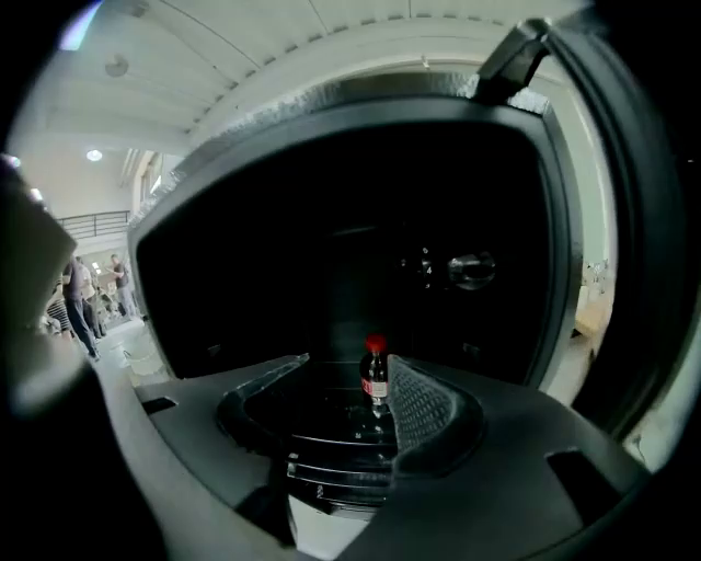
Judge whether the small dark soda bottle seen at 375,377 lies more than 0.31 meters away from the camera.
No.

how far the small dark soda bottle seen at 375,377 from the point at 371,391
Approximately 0.029 meters.

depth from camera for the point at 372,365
Approximately 0.233 meters.

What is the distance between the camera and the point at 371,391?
Approximately 0.228 meters.

